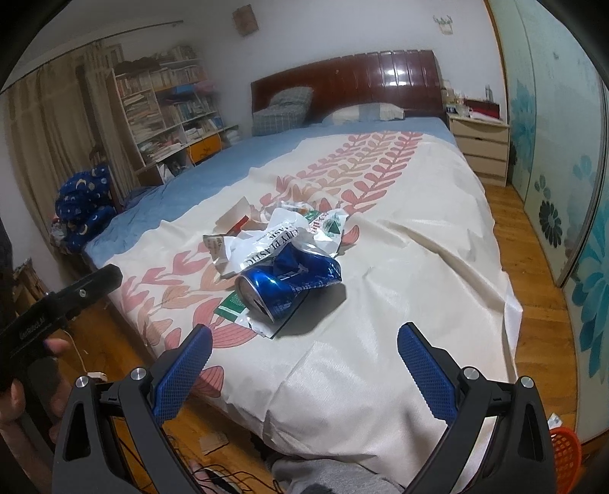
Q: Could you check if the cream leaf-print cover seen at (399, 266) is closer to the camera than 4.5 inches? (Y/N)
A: N
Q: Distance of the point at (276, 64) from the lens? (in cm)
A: 175.3 centimetres
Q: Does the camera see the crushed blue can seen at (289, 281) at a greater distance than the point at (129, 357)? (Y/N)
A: N
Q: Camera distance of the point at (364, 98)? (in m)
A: 1.568 metres
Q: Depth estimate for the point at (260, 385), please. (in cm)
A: 17.5 centimetres
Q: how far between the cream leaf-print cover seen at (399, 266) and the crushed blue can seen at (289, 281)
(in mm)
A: 138 millimetres
